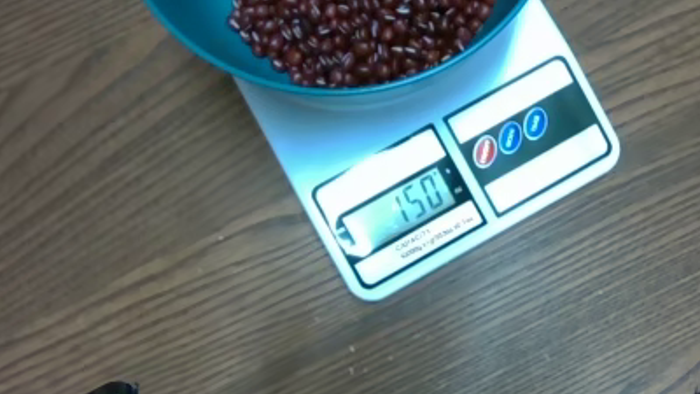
From where the picture was taken, pixel (151, 121) is about three hundred sixteen millimetres away.
Measured point to point, pixel (245, 228) and pixel (454, 207) are one hundred eight millimetres apart.
The 3D distance between pixel (354, 314) and pixel (151, 121) comes to one hundred forty-seven millimetres.
In camera coordinates, pixel (245, 228) has a depth of three hundred one millimetres.
Measured point to point, pixel (242, 44) and pixel (692, 172) are two hundred thirty-two millimetres apart.
Along the camera's viewing axis, pixel (242, 44) is two hundred sixty-four millimetres out.
